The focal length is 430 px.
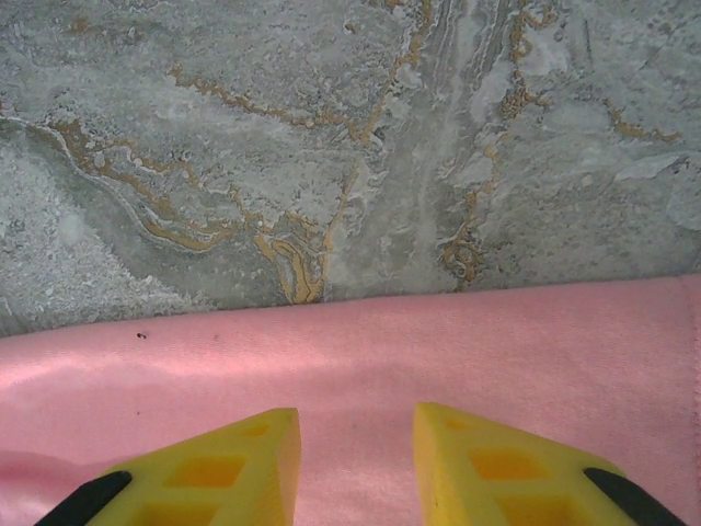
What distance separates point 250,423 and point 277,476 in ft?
0.04

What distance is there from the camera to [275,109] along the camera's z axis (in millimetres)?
136

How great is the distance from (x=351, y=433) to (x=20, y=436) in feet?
0.43

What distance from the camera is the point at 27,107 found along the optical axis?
0.536ft

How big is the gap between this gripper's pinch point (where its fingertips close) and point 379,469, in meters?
0.04

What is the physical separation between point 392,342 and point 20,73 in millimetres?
174

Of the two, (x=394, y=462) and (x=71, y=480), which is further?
(x=71, y=480)

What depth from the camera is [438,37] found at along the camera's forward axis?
0.12 metres

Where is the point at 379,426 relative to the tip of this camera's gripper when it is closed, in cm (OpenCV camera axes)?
(0.7, 1.3, 3.4)

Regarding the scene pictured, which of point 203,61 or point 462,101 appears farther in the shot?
point 203,61

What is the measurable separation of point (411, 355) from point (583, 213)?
2.41 inches

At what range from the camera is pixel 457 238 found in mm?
122

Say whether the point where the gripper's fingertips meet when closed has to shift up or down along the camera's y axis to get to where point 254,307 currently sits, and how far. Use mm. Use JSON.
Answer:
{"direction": "up", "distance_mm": 21}

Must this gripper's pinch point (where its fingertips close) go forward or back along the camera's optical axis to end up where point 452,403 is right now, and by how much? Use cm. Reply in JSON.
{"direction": "forward", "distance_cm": 3.0}

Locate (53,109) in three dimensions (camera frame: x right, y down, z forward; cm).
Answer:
(-11.3, -5.8, 16.0)

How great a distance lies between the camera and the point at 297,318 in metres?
0.13

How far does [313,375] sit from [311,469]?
29 millimetres

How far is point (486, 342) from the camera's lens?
0.12 m

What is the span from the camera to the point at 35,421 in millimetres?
160

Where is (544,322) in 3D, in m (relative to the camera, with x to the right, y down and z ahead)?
(0.053, 0.016, 0.116)

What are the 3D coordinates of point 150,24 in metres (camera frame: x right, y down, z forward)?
(-0.070, -0.083, 0.147)

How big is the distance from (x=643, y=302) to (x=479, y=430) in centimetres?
6.5

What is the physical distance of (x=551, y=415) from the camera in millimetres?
116

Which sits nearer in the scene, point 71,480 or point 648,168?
point 648,168

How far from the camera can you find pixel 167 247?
5.86 inches
